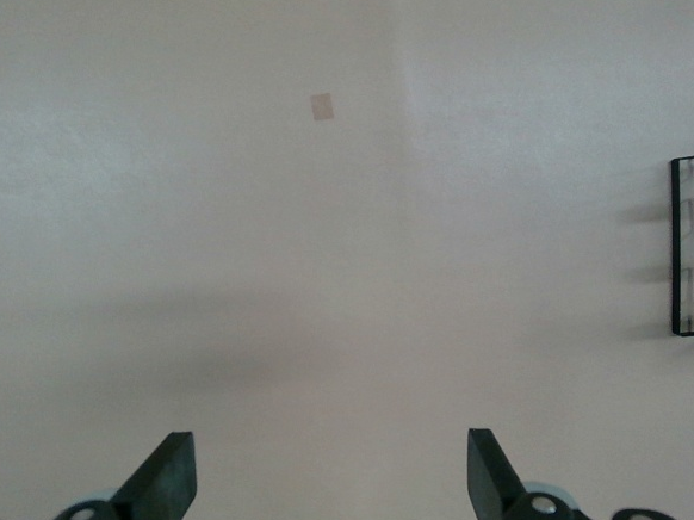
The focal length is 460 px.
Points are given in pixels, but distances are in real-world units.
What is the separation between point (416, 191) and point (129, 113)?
1.175 feet

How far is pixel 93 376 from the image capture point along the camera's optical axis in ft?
1.978

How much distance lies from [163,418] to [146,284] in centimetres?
17.8

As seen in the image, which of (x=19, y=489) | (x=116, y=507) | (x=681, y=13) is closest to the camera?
(x=116, y=507)

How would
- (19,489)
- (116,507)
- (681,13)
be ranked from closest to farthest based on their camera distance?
(116,507)
(681,13)
(19,489)

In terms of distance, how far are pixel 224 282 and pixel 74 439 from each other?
295 mm

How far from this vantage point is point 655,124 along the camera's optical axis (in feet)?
1.806

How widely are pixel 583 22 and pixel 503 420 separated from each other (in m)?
0.505

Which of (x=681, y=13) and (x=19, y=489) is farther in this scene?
(x=19, y=489)

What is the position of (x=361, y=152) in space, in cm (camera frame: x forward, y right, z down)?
(56.2, 1.8, -13.1)

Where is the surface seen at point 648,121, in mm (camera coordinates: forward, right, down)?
(550, 369, -170)

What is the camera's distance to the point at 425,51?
54.6 cm

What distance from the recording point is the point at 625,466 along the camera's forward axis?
60.6cm

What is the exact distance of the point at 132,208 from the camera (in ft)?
1.887

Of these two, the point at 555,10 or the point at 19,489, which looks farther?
the point at 19,489

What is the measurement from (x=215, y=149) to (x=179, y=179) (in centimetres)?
5.7

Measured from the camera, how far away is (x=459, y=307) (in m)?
0.583

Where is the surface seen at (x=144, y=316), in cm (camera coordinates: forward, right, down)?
(59.2, -25.6, 7.2)

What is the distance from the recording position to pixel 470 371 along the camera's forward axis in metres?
0.593

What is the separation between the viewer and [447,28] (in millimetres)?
542

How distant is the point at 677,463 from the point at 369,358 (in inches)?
17.56

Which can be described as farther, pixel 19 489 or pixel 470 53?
pixel 19 489

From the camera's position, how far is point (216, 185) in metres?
0.570
